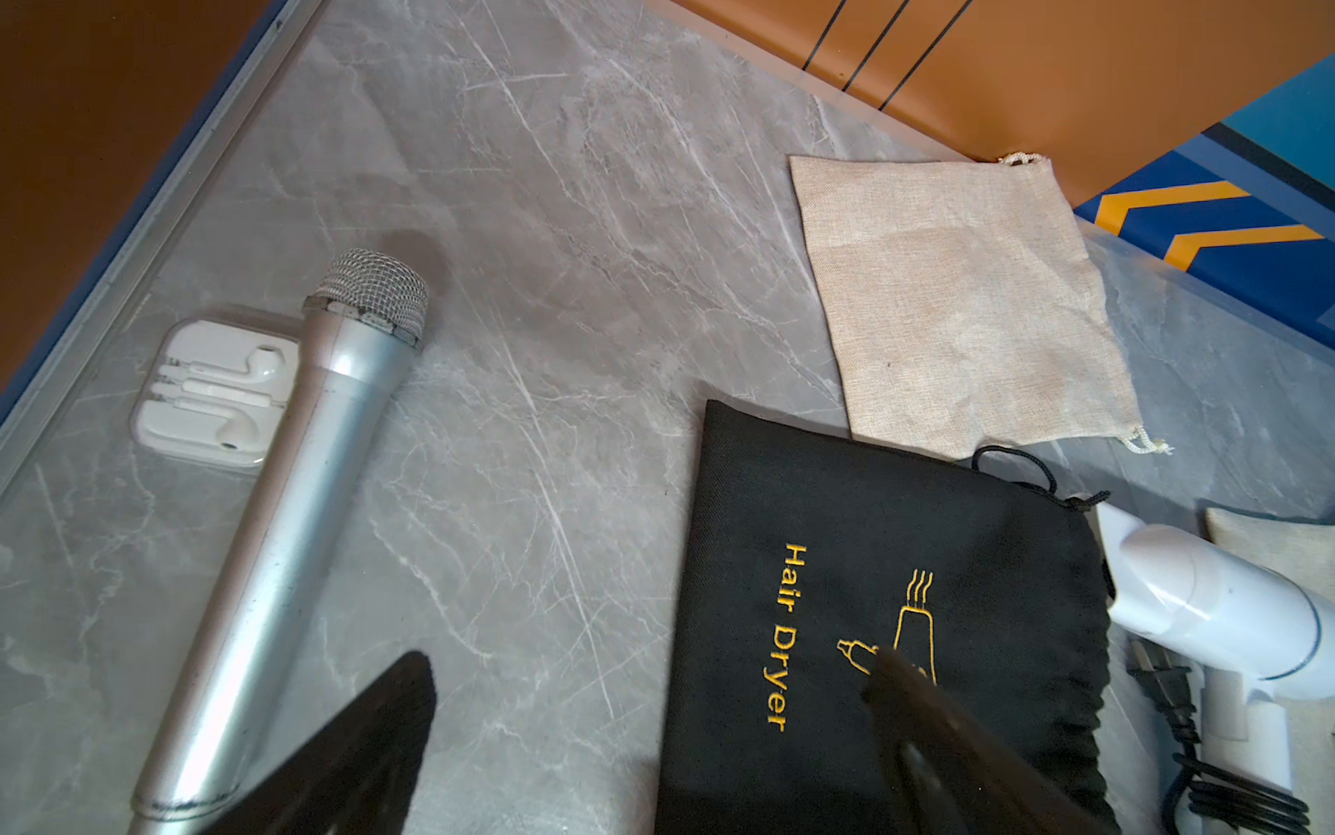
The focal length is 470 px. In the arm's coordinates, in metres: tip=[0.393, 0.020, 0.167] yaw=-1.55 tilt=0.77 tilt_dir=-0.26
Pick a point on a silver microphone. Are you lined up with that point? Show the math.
Silver microphone: at (368, 303)
Going straight down, the gripper lands at: (578, 597)
Error right in the picture ≈ -0.098 m
Error up in the picture ≈ 0.118 m
Picture right, in the arm's axes = (cos(yaw), sin(yaw)) = (cos(-1.55), sin(-1.55)) = (0.021, -1.000)
Picture up, in the arm's axes = (-sin(yaw), cos(yaw)) = (1.000, 0.021)
Move = error right × picture right + error up × picture up = -0.098 × (0.021, -1.000) + 0.118 × (1.000, 0.021) = (0.116, 0.100) m
Target = tip + move = (0.393, 0.020) + (0.116, 0.100) = (0.509, 0.120) m
Length of the move = √(0.116² + 0.100²) = 0.153 m
Lined up (within 0.02 m)? 0.153 ≥ 0.02, so no
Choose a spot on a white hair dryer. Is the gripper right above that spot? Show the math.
White hair dryer: at (1207, 604)
Going straight down, the gripper lands at: (578, 597)
Error right in the picture ≈ 0.337 m
Error up in the picture ≈ -0.008 m
Picture right, in the arm's axes = (cos(yaw), sin(yaw)) = (cos(-1.55), sin(-1.55)) = (0.021, -1.000)
Picture up, in the arm's axes = (-sin(yaw), cos(yaw)) = (1.000, 0.021)
Move = error right × picture right + error up × picture up = 0.337 × (0.021, -1.000) + (-0.008) × (1.000, 0.021) = (-0.001, -0.337) m
Target = tip + move = (0.393, 0.020) + (-0.001, -0.337) = (0.392, -0.317) m
Length of the move = √((-0.001)² + (-0.337)²) = 0.337 m
Lined up (within 0.02 m)? 0.337 ≥ 0.02, so no
